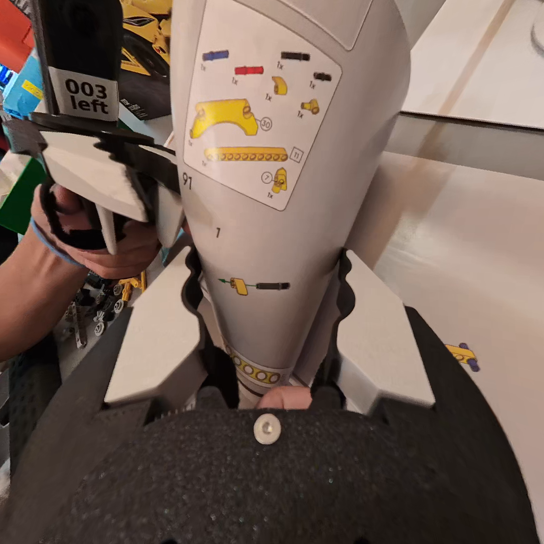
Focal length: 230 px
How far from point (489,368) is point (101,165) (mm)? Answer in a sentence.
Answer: The distance of point (101,165) from point (489,368) is about 212 millimetres.
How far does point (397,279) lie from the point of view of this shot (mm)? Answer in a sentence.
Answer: Point (397,279) appears at a camera distance of 153 millimetres.
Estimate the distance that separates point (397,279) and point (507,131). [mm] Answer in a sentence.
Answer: The estimated distance from point (507,131) to point (397,279) is 118 millimetres.
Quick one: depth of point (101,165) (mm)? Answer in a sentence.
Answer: Looking through the camera, point (101,165) is about 98 millimetres away.
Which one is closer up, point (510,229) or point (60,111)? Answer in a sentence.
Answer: Between point (510,229) and point (60,111), the one closer to the camera is point (510,229).
